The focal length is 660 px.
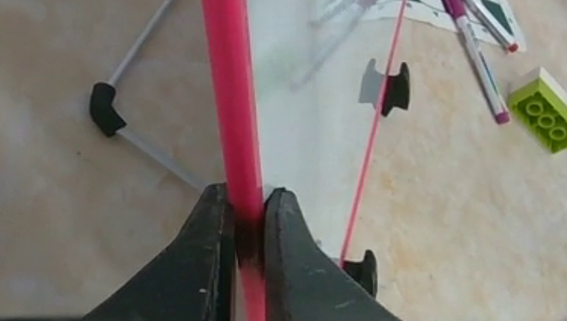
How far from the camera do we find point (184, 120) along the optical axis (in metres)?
0.33

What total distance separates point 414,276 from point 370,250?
37mm

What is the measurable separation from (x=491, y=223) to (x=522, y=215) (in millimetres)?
46

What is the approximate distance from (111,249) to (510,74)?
0.44 metres

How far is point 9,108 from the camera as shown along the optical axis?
10.72 inches

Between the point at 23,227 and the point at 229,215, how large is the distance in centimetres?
16.7

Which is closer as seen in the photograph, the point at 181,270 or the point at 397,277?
the point at 181,270

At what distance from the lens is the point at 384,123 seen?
1.457 feet

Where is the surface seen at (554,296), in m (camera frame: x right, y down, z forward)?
(0.195, 0.098, 0.491)

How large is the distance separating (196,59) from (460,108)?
0.820 ft

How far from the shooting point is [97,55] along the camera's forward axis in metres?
0.31

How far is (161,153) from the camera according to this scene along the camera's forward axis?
1.031ft

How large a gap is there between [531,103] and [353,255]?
11.01 inches

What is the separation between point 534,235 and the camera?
51.1 cm

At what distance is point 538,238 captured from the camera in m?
0.51

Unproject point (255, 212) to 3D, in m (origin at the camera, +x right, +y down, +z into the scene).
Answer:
(-0.005, 0.010, 0.124)

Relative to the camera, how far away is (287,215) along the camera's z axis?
12.2 cm

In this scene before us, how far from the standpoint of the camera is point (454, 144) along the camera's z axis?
491 mm

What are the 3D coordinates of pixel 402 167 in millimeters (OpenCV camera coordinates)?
(78, 4, 438)
